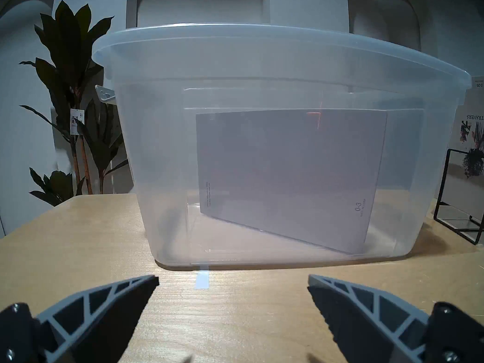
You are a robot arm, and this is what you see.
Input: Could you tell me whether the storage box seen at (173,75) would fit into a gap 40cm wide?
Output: Yes
